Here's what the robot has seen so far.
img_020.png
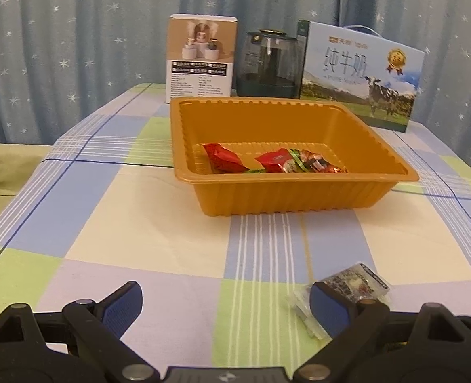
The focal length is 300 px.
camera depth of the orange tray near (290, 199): 12.1 in.
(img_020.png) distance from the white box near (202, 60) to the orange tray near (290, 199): 15.4 in.
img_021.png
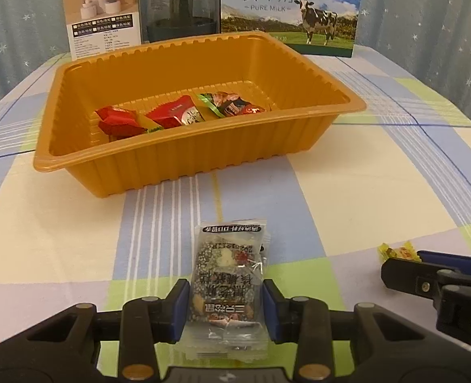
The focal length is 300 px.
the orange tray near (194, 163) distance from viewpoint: 9.7 in.
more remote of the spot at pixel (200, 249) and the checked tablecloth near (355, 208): The checked tablecloth near (355, 208).
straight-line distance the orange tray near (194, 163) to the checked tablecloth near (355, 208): 5.5 in.
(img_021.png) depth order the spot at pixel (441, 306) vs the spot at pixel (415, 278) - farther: The spot at pixel (415, 278).
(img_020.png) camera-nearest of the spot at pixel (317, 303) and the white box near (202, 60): The spot at pixel (317, 303).
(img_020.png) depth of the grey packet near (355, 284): 8.8 in.
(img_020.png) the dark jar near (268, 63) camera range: 21.8 in.
